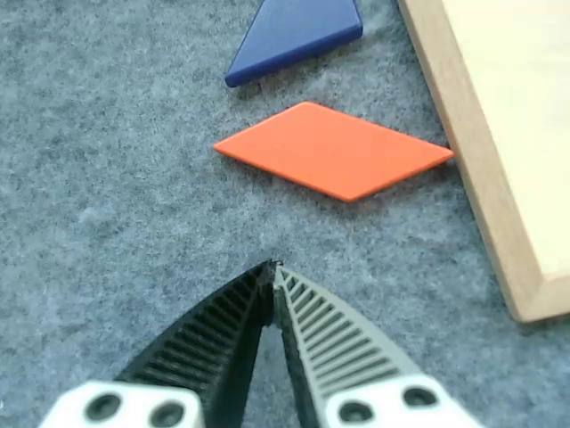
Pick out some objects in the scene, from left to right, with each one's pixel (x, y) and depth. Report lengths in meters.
blue triangle tile: [281, 34]; 0.129 m
orange parallelogram tile: [341, 156]; 0.123 m
wooden tray: [497, 73]; 0.123 m

